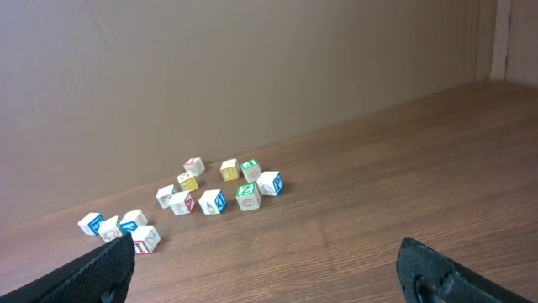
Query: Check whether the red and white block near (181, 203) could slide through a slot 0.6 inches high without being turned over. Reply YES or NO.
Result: NO.
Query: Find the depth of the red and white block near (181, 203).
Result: 18.4 inches.
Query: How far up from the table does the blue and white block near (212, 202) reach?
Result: 1.2 inches.
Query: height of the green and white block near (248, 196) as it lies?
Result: 1.3 inches.
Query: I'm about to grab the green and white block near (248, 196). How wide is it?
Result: 1.4 inches.
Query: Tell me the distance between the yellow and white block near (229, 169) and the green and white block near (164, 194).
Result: 5.1 inches.
